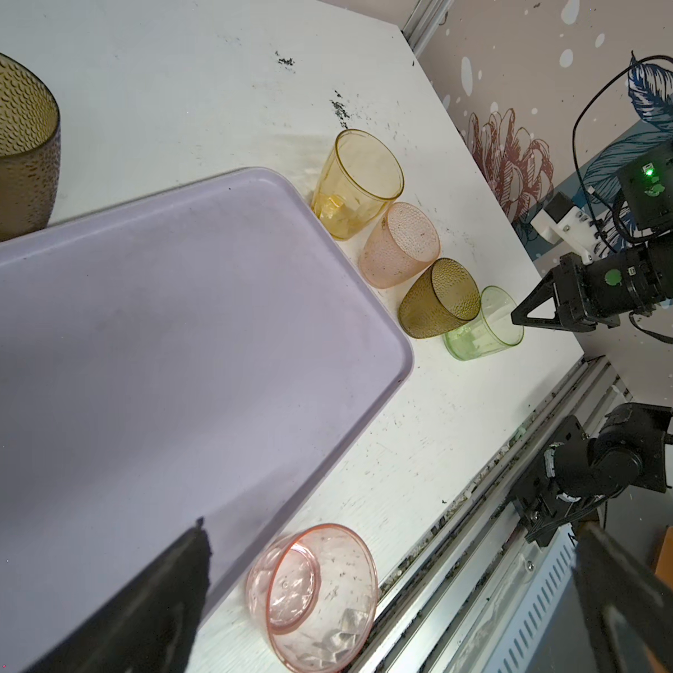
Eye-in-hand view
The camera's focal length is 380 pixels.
how long the amber-yellow tumbler near (354, 192) in real life
Use inches. Number only.
4.1
hey which is further back, the amber-yellow tumbler near (354, 192) or the tray
amber-yellow tumbler
how far the amber-yellow tumbler near (354, 192) from the tray near (186, 354)
Use inches. Number only.
8.1
